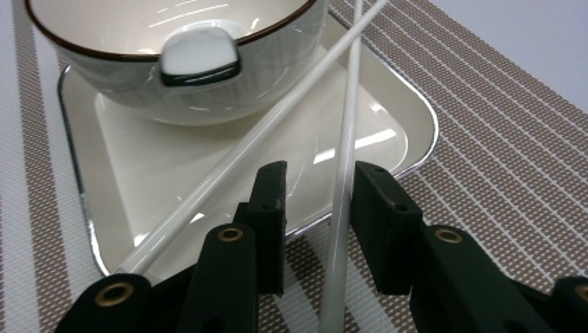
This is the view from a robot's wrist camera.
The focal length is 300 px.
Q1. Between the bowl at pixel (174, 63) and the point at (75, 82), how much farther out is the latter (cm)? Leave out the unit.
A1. 9.4

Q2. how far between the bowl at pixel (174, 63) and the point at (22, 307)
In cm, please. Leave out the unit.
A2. 11.9

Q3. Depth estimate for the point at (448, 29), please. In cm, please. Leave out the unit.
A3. 19.8

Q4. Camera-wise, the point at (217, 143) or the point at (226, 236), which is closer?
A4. point at (226, 236)

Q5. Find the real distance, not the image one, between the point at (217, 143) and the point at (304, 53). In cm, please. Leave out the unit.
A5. 6.4

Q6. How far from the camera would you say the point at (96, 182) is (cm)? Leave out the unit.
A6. 12.9

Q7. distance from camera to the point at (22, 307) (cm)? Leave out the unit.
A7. 11.3

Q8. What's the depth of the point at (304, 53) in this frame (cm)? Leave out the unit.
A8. 11.5

